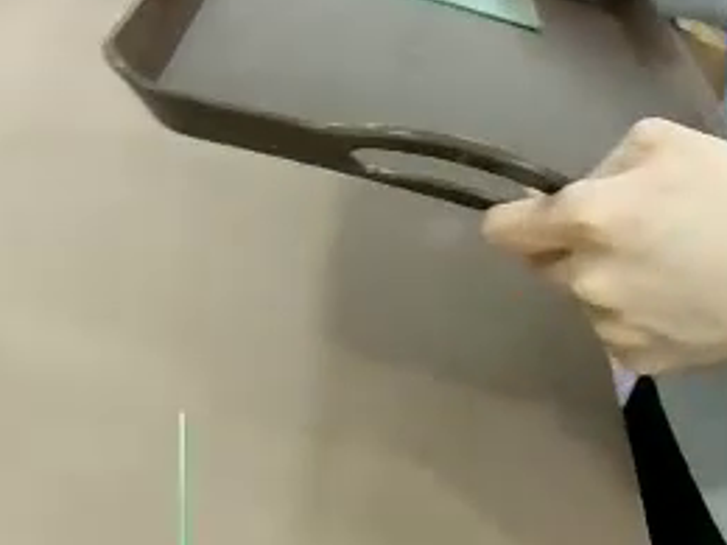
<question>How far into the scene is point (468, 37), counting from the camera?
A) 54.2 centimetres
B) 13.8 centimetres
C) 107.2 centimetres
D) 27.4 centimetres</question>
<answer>A</answer>
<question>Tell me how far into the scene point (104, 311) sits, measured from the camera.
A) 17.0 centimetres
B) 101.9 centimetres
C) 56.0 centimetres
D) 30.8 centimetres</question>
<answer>C</answer>
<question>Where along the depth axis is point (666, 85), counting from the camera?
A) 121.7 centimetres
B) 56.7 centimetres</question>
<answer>B</answer>
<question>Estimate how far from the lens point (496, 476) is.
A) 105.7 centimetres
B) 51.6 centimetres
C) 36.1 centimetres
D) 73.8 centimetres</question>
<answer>B</answer>
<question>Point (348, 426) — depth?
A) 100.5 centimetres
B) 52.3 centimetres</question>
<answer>B</answer>
